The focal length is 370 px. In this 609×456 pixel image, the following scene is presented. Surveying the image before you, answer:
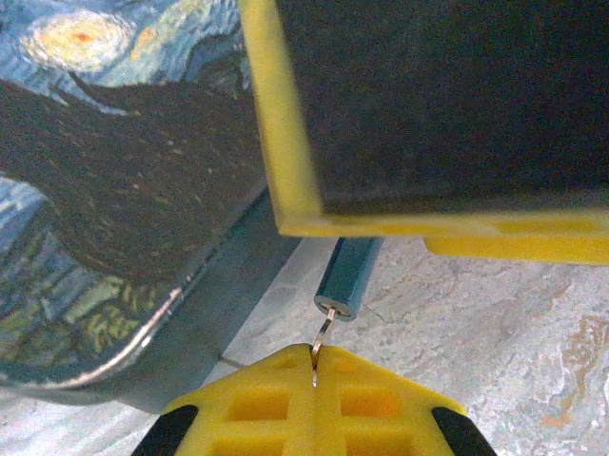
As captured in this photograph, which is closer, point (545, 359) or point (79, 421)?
point (79, 421)

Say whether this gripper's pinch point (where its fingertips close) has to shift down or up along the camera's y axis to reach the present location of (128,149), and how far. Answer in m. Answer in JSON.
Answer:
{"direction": "up", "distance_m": 0.051}

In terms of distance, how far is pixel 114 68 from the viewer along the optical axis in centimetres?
8.7

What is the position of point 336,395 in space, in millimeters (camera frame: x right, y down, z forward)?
(5, 30, 68)

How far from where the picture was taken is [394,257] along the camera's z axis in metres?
0.15

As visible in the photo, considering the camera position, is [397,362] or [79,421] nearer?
[79,421]

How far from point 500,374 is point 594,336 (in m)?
0.05

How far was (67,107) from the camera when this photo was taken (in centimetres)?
7.9

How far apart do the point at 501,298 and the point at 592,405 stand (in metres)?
0.05

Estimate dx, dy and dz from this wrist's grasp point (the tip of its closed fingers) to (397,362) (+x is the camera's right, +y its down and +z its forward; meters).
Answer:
(0.030, 0.013, 0.041)

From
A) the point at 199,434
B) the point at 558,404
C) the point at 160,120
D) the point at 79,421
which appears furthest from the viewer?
the point at 558,404

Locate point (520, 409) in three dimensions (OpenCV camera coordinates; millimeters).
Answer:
(75, 64, 131)

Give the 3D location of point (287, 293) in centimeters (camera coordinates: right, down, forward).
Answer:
(-0.8, 2.4, 14.2)

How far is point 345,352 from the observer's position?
85 millimetres

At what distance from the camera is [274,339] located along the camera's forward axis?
0.13 metres

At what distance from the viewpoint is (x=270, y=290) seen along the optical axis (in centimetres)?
14.1

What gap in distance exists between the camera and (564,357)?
0.467ft

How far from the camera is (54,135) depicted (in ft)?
0.24

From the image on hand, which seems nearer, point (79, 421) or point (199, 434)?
point (199, 434)

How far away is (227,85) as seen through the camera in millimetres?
88

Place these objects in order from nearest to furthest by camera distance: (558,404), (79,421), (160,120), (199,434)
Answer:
(199,434), (160,120), (79,421), (558,404)

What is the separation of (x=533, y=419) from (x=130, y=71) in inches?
6.49

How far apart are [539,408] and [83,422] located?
152 mm

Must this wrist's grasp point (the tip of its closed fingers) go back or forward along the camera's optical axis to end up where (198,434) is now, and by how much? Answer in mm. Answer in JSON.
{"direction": "back", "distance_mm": 36}

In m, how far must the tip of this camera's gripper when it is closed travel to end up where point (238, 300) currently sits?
0.03

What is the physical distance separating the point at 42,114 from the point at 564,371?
0.599ft

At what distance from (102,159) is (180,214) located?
0.067 feet
